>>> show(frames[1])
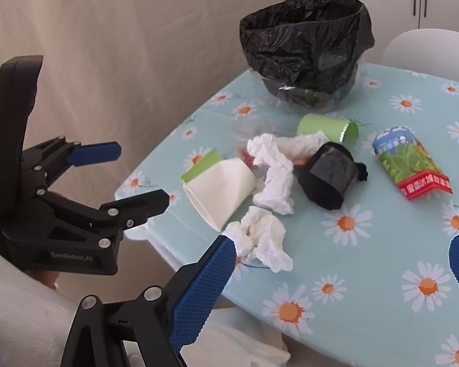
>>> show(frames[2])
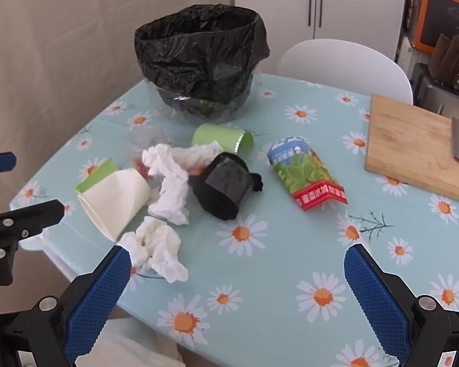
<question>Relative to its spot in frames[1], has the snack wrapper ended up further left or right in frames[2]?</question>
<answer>left</answer>
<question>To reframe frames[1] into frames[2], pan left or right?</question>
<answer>right</answer>
